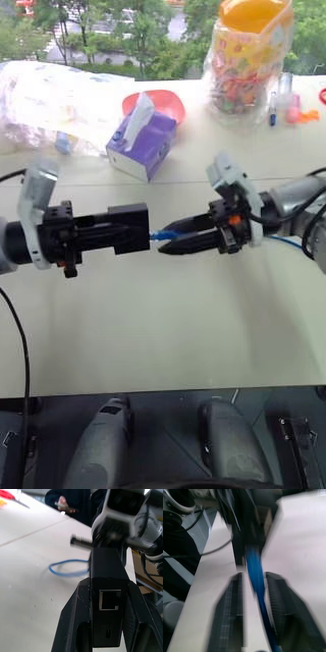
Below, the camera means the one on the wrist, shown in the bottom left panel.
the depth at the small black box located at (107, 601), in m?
0.077 metres
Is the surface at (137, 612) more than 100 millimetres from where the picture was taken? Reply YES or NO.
NO
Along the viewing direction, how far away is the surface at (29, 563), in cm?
31.4 centimetres
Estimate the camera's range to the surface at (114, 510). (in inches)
5.8 inches
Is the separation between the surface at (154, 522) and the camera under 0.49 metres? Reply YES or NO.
YES
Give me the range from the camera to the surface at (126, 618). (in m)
0.073 metres
